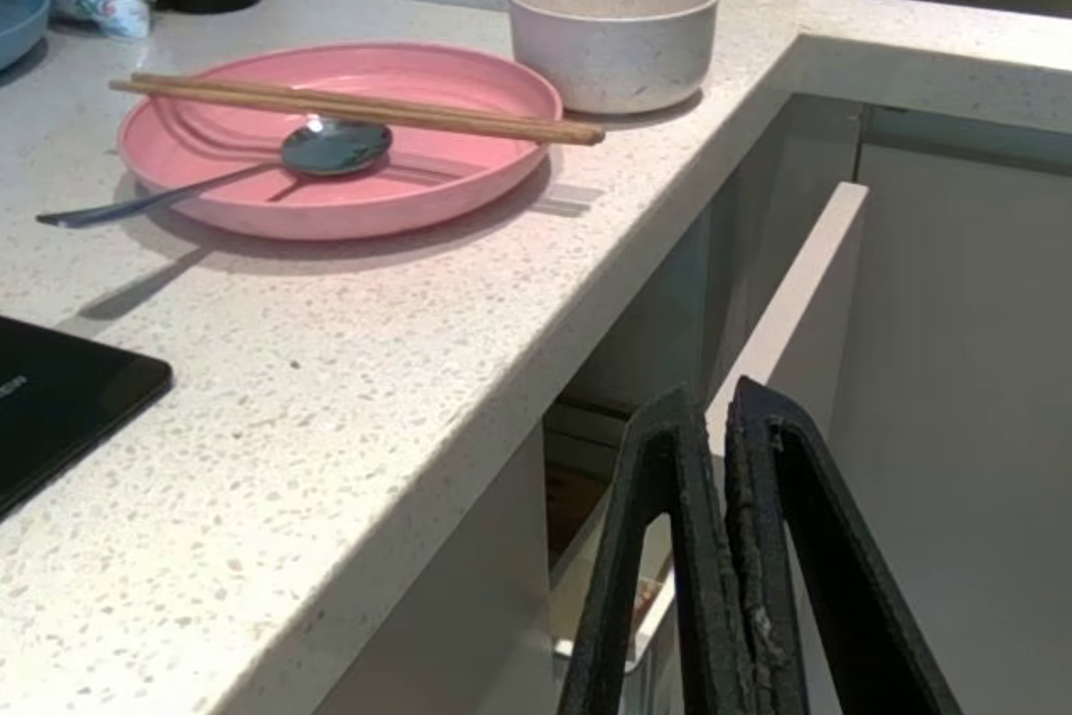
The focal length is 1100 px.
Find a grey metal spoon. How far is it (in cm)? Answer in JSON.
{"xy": [238, 171], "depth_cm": 49.2}
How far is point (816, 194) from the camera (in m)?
0.774
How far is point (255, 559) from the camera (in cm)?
31.1
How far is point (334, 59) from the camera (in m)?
0.584
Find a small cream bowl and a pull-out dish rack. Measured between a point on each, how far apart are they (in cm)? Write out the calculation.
Small cream bowl: at (614, 32), depth ≈ 55.1 cm
Pull-out dish rack: at (787, 317), depth ≈ 58.3 cm
Gap in the image plane ≈ 16.7 cm
Depth gap = 58.3 - 55.1 = 3.2 cm
Distance = √(gap in the image plane² + depth gap²) = √(16.7² + 3.2²) = 17.0 cm
